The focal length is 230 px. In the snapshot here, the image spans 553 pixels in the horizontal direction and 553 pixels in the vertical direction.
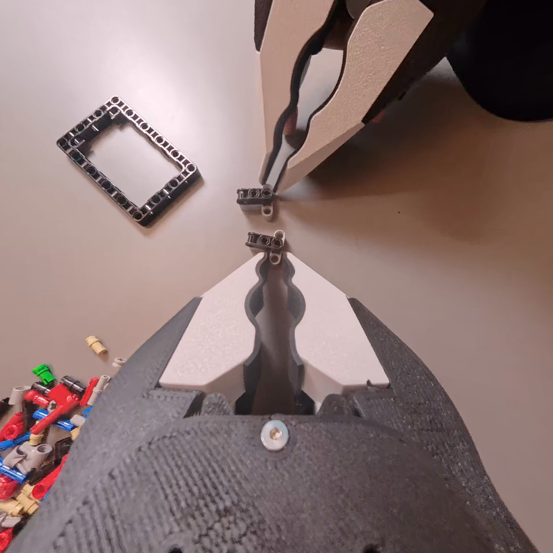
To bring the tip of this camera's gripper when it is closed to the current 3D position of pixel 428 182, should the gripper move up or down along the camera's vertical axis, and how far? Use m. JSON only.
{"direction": "up", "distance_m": 0.053}

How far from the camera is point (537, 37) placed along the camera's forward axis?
16.5 cm

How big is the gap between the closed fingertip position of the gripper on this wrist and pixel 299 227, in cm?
2.7

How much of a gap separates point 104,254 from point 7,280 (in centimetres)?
6.4

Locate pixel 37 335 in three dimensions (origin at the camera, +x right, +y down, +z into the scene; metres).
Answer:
(-0.151, 0.038, 0.146)

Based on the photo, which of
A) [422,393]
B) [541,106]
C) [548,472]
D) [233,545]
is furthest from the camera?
[541,106]

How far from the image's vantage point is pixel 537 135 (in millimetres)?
173

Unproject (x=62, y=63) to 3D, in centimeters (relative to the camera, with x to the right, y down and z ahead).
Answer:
(-16.9, -16.9, 18.4)

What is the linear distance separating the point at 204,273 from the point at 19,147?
0.169 meters

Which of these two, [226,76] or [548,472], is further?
[226,76]

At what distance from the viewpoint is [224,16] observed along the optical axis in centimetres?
19.3

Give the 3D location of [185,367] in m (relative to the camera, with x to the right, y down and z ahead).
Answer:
(-0.027, 0.027, 0.068)

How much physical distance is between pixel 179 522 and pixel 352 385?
4.6 cm

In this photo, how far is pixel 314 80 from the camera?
18.2cm

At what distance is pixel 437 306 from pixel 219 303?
0.140 m

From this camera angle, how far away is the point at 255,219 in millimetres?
162

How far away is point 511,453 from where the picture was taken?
0.134m

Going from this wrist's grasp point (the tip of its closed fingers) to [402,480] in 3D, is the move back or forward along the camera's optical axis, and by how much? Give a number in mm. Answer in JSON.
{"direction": "back", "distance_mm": 109}

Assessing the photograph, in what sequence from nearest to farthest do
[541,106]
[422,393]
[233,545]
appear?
[233,545]
[422,393]
[541,106]

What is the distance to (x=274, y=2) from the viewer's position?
3.95 inches

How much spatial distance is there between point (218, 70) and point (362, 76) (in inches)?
5.35

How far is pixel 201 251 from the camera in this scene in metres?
0.157

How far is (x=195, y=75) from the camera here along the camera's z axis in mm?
183

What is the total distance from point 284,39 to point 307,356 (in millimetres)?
138

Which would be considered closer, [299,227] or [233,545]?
[233,545]

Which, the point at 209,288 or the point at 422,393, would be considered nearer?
the point at 422,393

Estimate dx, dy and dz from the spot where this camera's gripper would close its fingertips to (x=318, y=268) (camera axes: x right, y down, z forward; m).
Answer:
(0.028, 0.009, 0.003)
